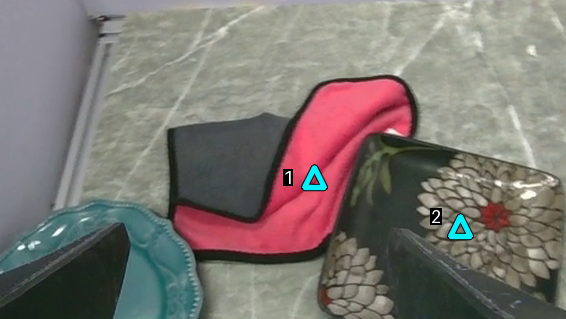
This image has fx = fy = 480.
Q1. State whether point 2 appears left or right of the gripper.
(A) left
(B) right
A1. B

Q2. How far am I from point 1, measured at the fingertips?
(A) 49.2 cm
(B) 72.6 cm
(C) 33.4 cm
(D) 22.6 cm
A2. C

